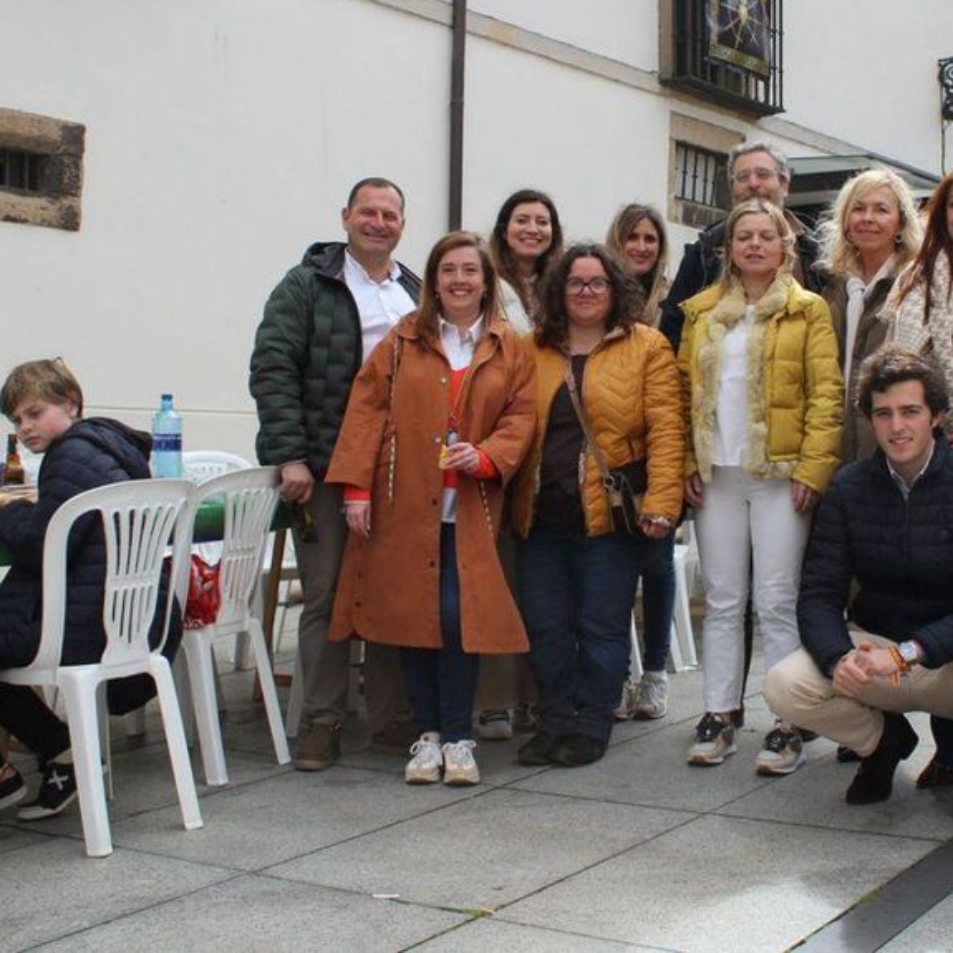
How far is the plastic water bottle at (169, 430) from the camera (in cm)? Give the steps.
Edges: (165, 392), (167, 479)
True span ≈ 27.3 cm
Span in pixels = √((167 − 165)² + (479 − 392)²) = 87 px
Focal length ≈ 1560 px
Depth = focal length × true span ÷ span in pixels = 1560 × 27.3 ÷ 87 = 489.5 cm
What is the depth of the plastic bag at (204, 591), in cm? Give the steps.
Edges: (195, 552), (187, 629)
True span ≈ 22.6 cm
Span in pixels = √((195 − 187)² + (629 − 552)²) = 77 px
Depth = focal length × true span ÷ span in pixels = 1560 × 22.6 ÷ 77 = 457.9 cm
